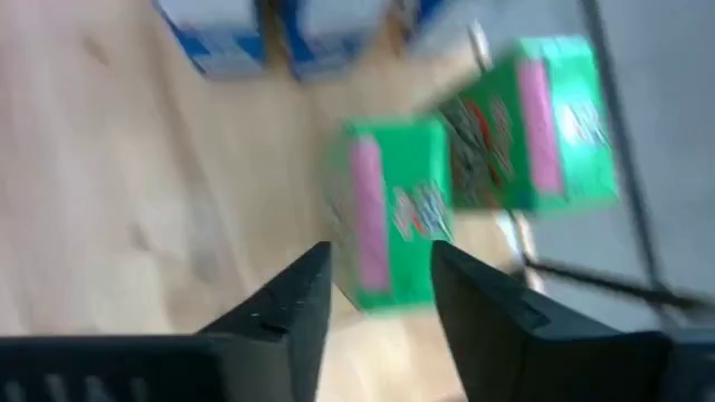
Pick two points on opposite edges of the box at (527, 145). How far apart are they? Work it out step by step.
Physical span ≈ 6.8 cm
Endpoints: (511, 50), (539, 210)
Span in pixels = √((539 - 511)² + (210 - 50)²) = 162 px
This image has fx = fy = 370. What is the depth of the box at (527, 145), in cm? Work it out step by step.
Distance from the camera = focal length × physical span / span in pixels = 370 × 6.8 / 162 = 15.5 cm
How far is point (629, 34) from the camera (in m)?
1.385
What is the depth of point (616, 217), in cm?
135.8
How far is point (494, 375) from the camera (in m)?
0.070
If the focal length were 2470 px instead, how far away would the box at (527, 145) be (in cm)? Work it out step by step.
Distance from the camera = focal length × physical span / span in pixels = 2470 × 6.8 / 162 = 103.7 cm
